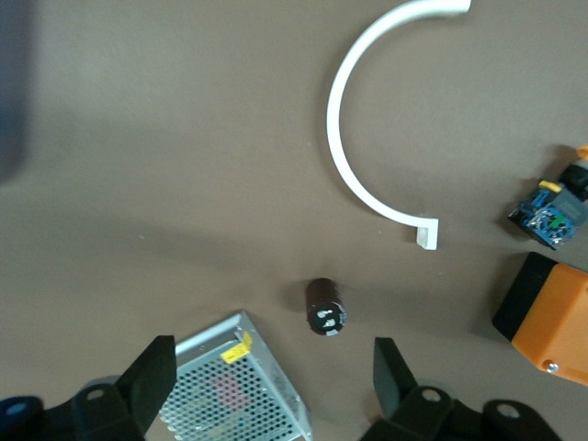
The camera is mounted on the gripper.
Query: Please check if the fingers are aligned to the silver box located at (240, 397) within 2 inches. Yes or no?
Result: no
Query: Current distance from fingertips to the capacitor? [inches]
Result: 4.3 inches in a straight line.
Query: Advance the TCP 2 inches along its approach direction: would it remain short of the silver box? Yes or no?
Result: yes
